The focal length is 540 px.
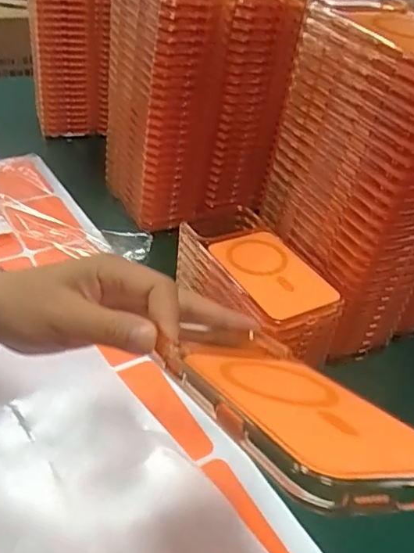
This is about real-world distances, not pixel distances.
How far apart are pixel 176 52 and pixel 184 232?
183 millimetres

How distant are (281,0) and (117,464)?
478mm

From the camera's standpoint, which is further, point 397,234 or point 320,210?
point 320,210

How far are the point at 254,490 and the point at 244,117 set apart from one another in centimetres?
39.9

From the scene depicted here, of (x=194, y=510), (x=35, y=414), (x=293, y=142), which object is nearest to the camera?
(x=194, y=510)

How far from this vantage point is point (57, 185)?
712 millimetres

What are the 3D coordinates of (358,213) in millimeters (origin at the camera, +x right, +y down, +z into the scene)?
(120, -50, 423)

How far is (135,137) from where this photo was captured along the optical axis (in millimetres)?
606

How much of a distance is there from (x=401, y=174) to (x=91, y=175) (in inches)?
24.07

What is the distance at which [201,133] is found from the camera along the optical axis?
2.024 feet

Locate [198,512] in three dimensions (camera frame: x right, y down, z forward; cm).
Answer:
(-0.6, 16.4, 37.8)

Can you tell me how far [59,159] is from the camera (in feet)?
2.897

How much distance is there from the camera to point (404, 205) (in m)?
0.391

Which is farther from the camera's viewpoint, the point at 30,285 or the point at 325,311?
the point at 325,311

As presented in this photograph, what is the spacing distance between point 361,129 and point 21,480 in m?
0.362

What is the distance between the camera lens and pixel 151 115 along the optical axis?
0.564m

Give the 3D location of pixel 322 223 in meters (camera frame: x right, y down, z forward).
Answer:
(0.102, -0.047, 0.468)

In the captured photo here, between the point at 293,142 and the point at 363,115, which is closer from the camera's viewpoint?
the point at 363,115

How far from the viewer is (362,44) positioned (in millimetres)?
382

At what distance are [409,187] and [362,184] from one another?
0.041m

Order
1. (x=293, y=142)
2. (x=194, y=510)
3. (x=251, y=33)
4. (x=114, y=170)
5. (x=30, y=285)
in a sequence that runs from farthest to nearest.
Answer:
(x=114, y=170) > (x=251, y=33) > (x=293, y=142) > (x=194, y=510) > (x=30, y=285)

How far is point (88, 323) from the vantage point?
28.3 cm

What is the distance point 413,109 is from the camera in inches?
13.92
